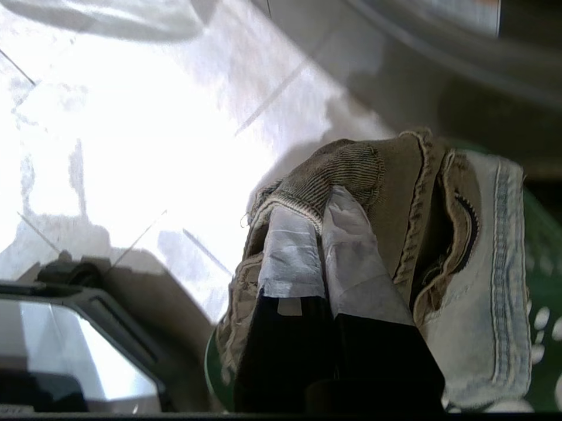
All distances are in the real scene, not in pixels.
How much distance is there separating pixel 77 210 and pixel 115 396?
379 mm

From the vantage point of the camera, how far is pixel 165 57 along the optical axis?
69.4cm

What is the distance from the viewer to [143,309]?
2.364 ft

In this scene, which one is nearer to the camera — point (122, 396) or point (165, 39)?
point (122, 396)

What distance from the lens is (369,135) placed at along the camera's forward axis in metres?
0.686

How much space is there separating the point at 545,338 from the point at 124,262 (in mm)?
662

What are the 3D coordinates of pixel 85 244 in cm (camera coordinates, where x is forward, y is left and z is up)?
(71.4, 36.9, -6.4)

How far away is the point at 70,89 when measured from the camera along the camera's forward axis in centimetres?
70.1

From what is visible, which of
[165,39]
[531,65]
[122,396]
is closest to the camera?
[531,65]

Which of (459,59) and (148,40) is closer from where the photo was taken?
(459,59)

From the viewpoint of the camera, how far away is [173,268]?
0.713 m

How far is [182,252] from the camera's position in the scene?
0.711m

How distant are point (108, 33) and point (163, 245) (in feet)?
1.333

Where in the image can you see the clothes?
(375,169)

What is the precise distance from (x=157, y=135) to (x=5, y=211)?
0.328 metres

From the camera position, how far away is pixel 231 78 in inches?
27.29

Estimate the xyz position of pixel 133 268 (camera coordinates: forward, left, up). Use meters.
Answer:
(0.715, 0.277, -0.109)

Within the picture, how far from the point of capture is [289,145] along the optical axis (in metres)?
0.697
